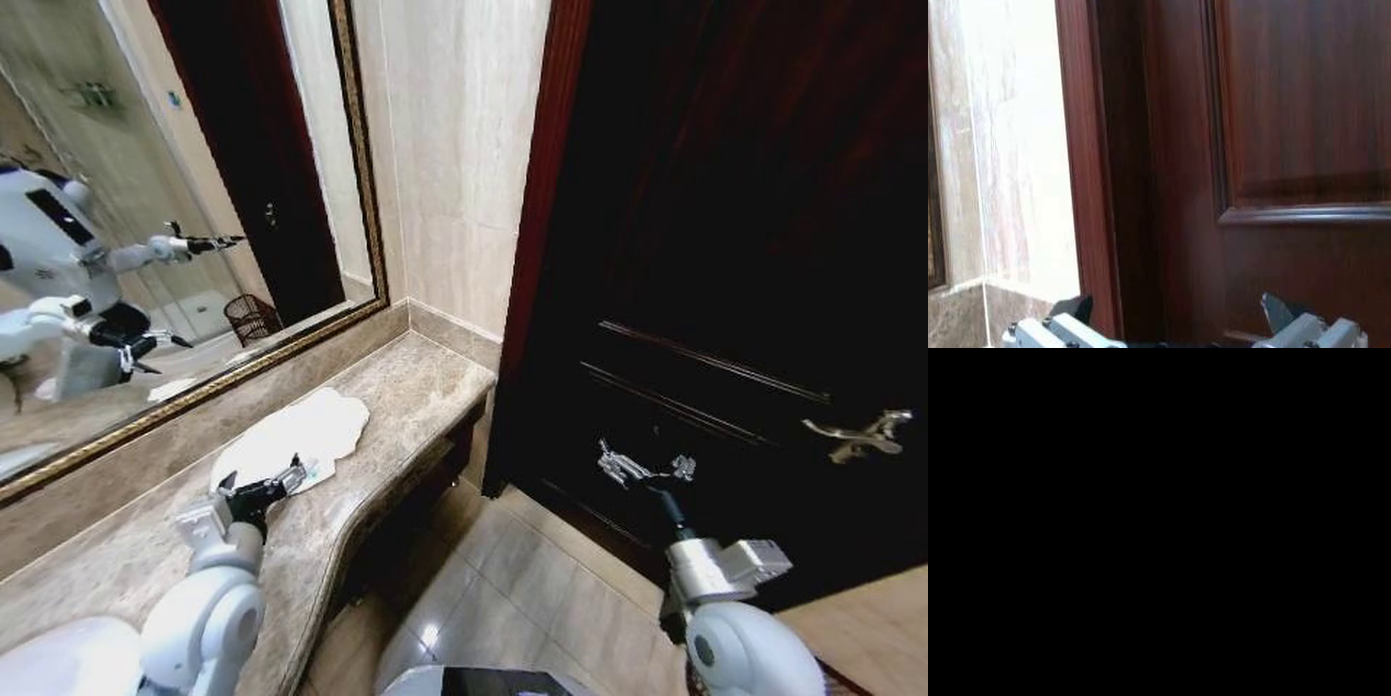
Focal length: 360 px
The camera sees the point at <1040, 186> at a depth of 68.4 centimetres.
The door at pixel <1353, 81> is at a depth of 42.3 centimetres.
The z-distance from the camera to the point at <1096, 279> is 56.5 centimetres.
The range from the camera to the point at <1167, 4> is 58.9 centimetres.
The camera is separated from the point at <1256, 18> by 49.5 centimetres.
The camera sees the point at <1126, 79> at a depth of 59.4 centimetres.
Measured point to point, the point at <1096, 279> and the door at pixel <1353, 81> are 41.6 centimetres apart.
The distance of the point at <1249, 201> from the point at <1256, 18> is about 19.3 centimetres.
